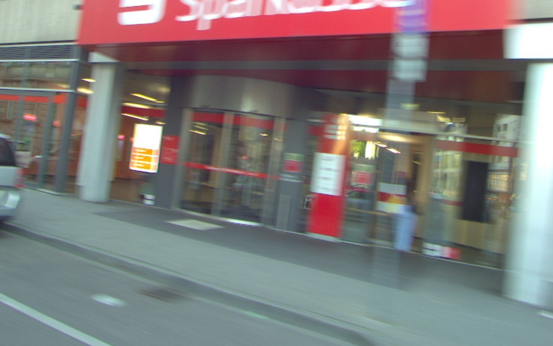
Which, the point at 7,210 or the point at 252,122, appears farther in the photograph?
the point at 252,122

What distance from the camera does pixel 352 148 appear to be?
10.7m

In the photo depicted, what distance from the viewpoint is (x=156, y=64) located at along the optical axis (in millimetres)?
10141

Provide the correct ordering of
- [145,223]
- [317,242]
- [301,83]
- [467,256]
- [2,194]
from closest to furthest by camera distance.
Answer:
[2,194] → [145,223] → [317,242] → [301,83] → [467,256]

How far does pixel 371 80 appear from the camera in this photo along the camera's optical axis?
29.2 feet

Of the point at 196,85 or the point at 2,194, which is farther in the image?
the point at 196,85

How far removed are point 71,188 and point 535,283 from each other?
10496mm

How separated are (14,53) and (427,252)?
40.6ft

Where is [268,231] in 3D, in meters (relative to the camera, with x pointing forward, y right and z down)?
(10.11, -0.19, 1.28)

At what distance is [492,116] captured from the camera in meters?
11.3

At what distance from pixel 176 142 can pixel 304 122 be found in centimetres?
338

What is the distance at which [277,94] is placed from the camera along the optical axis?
10433 mm

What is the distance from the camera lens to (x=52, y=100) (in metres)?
11.4

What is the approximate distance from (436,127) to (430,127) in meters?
0.13

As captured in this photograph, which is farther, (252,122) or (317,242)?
(252,122)

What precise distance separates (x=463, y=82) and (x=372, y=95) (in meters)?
2.42

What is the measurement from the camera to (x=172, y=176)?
37.0 feet

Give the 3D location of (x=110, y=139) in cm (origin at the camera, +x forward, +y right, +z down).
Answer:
(1098, -425, -82)

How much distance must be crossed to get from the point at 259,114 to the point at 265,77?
0.83 m

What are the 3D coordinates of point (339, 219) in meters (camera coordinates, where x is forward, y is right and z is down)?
(9.89, 1.39, 0.98)

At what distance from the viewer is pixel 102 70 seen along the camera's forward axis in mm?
10901

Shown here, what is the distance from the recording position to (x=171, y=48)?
851cm

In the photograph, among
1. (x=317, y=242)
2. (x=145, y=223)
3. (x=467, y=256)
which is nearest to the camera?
(x=145, y=223)
